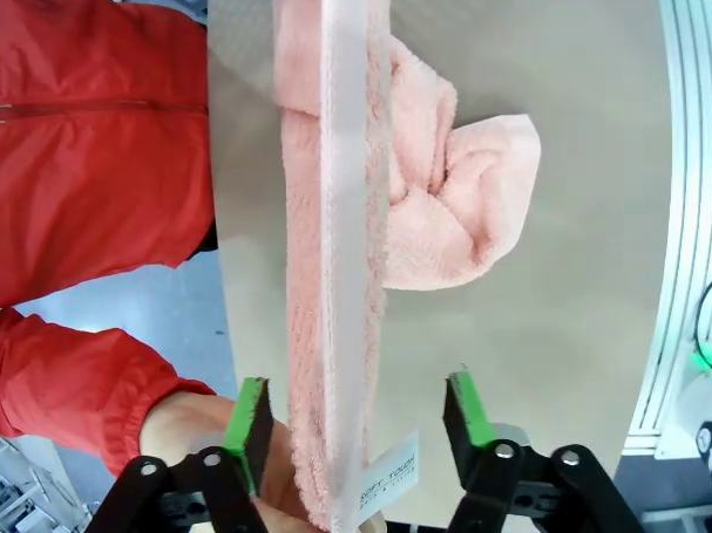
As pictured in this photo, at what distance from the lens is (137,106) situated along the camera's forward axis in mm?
416

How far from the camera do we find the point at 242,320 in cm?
61.4

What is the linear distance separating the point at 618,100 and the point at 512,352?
0.34 meters

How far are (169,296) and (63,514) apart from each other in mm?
3262

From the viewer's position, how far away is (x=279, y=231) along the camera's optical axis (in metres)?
0.56

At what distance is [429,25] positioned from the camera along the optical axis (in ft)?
1.44

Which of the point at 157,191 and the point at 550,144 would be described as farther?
the point at 157,191

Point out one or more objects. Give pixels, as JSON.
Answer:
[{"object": "white label", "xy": [390, 476]}]

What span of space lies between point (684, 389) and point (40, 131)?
0.96 meters

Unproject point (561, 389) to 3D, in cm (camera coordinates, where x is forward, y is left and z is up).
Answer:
(49.8, -26.9, -16.0)

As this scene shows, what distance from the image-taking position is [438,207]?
0.45m

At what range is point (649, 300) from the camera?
0.44 meters

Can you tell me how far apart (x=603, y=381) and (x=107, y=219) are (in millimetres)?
638

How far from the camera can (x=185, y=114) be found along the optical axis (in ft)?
1.65

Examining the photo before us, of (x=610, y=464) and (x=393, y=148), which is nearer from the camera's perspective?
(x=393, y=148)

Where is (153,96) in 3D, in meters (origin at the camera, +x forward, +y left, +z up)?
(0.437, 0.239, 0.202)

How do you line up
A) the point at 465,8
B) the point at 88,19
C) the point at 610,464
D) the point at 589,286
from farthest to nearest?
the point at 610,464 > the point at 589,286 > the point at 465,8 > the point at 88,19

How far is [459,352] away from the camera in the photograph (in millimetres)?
527
